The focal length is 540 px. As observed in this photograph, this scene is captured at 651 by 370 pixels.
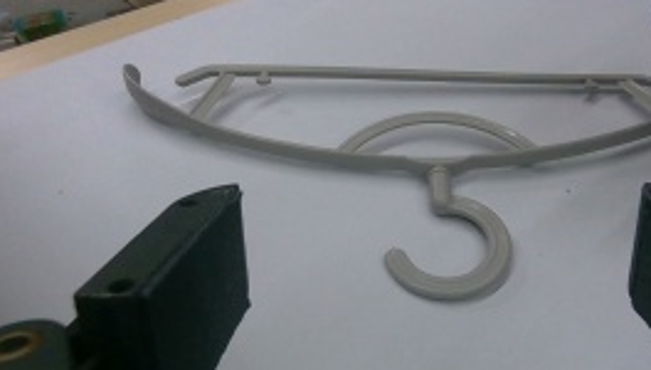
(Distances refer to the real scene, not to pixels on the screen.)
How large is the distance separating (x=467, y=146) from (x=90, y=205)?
0.736 feet

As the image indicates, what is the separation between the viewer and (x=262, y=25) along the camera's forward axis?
18.80 inches

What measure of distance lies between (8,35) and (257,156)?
2.015 metres

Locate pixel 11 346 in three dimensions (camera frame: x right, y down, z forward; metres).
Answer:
(-0.037, 0.019, 0.069)

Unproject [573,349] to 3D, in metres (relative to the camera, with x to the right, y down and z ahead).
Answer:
(0.109, 0.072, 0.223)

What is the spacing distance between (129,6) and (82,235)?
2007mm

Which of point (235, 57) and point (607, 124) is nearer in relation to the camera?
point (607, 124)

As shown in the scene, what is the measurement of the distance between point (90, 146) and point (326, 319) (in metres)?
0.208

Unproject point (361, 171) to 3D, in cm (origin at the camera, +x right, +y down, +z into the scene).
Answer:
(2.2, -0.8, 32.3)

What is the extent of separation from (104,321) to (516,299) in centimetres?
21.4

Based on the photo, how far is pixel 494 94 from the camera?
1.226 feet

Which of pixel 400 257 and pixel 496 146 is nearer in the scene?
pixel 400 257

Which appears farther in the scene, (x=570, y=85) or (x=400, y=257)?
(x=570, y=85)

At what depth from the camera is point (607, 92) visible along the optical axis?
36.4cm

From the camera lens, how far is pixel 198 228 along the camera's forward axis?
85mm

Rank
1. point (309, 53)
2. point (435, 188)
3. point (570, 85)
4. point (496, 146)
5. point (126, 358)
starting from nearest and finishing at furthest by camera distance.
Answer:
point (126, 358) → point (435, 188) → point (496, 146) → point (570, 85) → point (309, 53)

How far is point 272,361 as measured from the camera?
9.26 inches

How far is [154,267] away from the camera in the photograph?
75mm

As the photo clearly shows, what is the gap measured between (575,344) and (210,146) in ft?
0.797

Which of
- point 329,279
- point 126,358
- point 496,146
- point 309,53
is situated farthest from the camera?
point 309,53

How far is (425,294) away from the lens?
0.823 ft

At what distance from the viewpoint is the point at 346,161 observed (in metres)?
0.323

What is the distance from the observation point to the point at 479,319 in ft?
0.786
